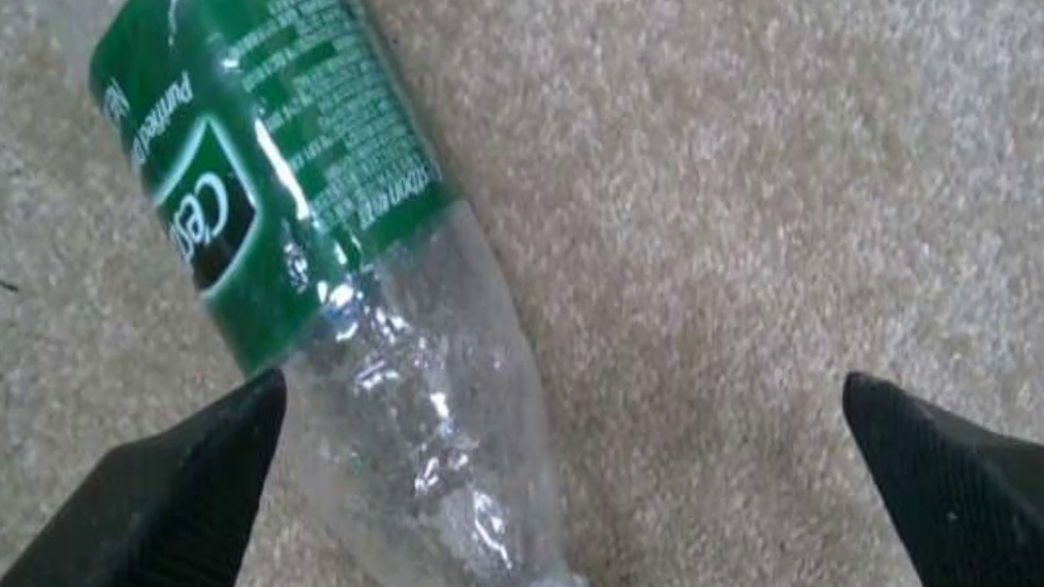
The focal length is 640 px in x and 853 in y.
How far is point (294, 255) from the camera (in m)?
0.136
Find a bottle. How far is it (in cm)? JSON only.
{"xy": [378, 339], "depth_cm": 14.0}
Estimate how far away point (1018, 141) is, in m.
0.199
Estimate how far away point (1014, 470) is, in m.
0.086
